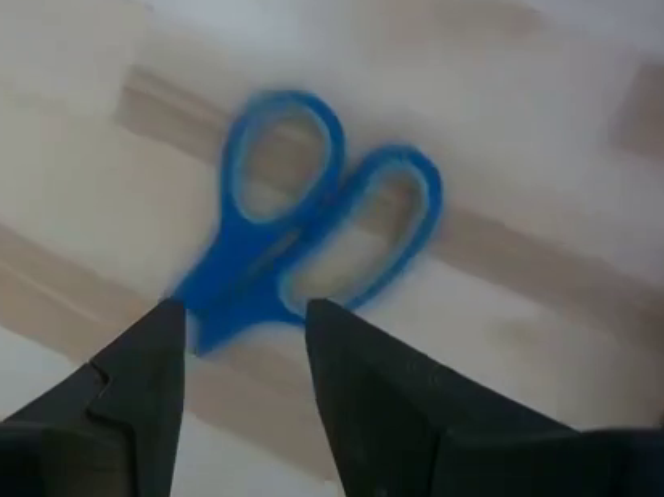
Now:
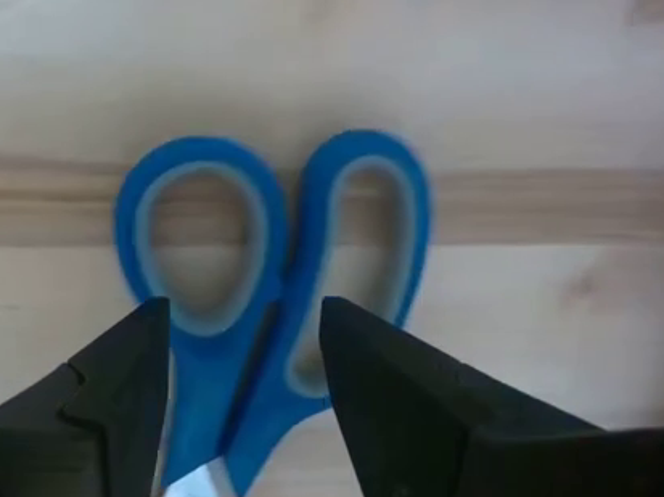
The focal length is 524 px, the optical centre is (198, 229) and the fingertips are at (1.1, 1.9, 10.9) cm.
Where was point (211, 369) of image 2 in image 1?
[236, 245]
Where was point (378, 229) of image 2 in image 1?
[389, 226]
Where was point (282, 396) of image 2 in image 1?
[269, 300]
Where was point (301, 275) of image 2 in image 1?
[322, 226]
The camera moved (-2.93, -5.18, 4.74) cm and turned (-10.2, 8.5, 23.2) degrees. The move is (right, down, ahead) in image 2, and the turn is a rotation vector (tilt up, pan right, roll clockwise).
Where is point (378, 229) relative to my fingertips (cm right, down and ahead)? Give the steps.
In image 1: (389, 226)
Lens distortion: small
Corrected for the turn = (389, 226) rotated by (10.2, -8.5, -23.2) degrees = (276, 77)
Disparity in y = 77 - 229 = -152 px
Pixels from centre = 77 - 229 = -152 px
Depth = (focal length · move down - pixels from centre · move ahead) / disparity = (524 · (-5.18) - (-152) · 4.74) / (-152) = (-2714.32 - (-720.48)) / (-152) = -1993.84 / (-152) = 13.1 cm
Right of the camera = (x - centre x) · depth / focal length = (378 - 198) · 13.1 / 524 = 4.5 cm
Down from the camera = (y - centre y) · depth / focal length = (229 - 229) · 13.1 / 524 = 0.0 cm
From the fingertips = (right, down, depth) - fingertips = (4.5, 0.0, 13.1) - (1.1, 1.9, 10.9) = (3.4, -1.9, 2.2) cm
Between the fingers? no
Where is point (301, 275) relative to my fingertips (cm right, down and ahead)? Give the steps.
In image 1: (322, 226)
Lens distortion: small
Corrected for the turn = (322, 226) rotated by (10.2, -8.5, -23.2) degrees = (216, 102)
Disparity in y = 102 - 275 = -173 px
Pixels from centre = 102 - 229 = -127 px
Depth = (focal length · move down - pixels from centre · move ahead) / disparity = (524 · (-5.18) - (-127) · 4.74) / (-173) = (-2714.32 - (-601.98)) / (-173) = -2112.34 / (-173) = 12.2 cm
Right of the camera = (x - centre x) · depth / focal length = (301 - 198) · 12.2 / 524 = 2.4 cm
Down from the camera = (y - centre y) · depth / focal length = (275 - 229) · 12.2 / 524 = 1.1 cm
From the fingertips = (right, down, depth) - fingertips = (2.4, 1.1, 12.2) - (1.1, 1.9, 10.9) = (1.3, -0.8, 1.3) cm
Between the fingers? maybe
